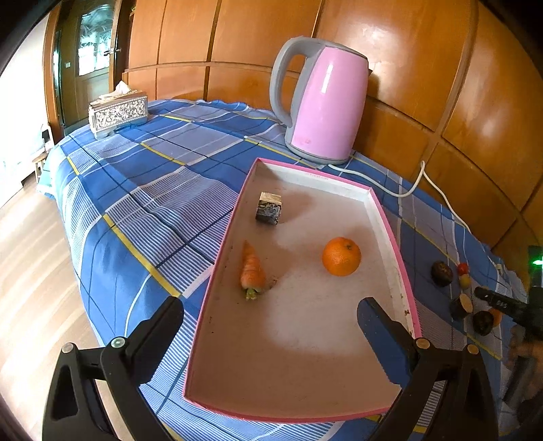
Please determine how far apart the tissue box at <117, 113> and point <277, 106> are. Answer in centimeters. About 41.1 centimeters.
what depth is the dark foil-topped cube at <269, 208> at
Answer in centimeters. About 21.6 centimeters.
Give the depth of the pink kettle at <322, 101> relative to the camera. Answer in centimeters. About 30.0 centimeters.
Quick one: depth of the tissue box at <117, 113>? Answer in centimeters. About 35.8 centimeters.
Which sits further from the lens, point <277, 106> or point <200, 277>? Point <277, 106>.
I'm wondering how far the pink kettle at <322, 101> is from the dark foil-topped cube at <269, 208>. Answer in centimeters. About 24.1 centimeters.
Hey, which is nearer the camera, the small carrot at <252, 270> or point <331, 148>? The small carrot at <252, 270>.
